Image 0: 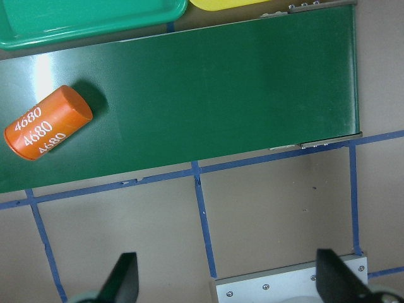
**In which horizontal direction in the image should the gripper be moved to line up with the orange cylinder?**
Left.

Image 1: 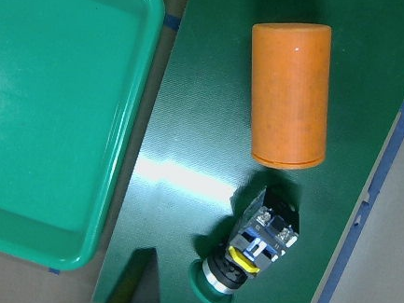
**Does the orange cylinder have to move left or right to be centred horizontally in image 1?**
Left.

